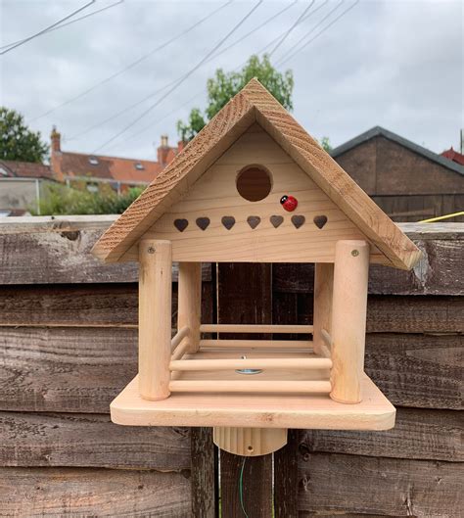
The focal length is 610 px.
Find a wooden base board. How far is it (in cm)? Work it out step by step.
Pixel: (255, 409)
Endpoints: (111, 409), (394, 411)
Apparent size = √((394 - 111)² + (411 - 409)²) = 283 px
True size ≈ 26.6 cm
Distance = focal length · true size / apparent size = 610 · 26.6 / 283 = 57.3 cm
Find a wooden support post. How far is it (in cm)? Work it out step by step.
Pixel: (349, 319)
Endpoints: (346, 401), (351, 241)
Apparent size = √((351 - 346)² + (401 - 241)²) = 160 px
True size ≈ 15.6 cm
Distance = focal length · true size / apparent size = 610 · 15.6 / 160 = 59.5 cm
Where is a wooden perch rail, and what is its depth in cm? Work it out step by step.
Pixel: (254, 364)
Endpoints: (169, 364), (330, 362)
Apparent size = √((330 - 169)² + (364 - 362)²) = 161 px
True size ≈ 15.4 cm
Distance = focal length · true size / apparent size = 610 · 15.4 / 161 = 58.3 cm
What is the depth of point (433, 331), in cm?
78.5
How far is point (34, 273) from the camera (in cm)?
81.7
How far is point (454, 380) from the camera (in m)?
0.79
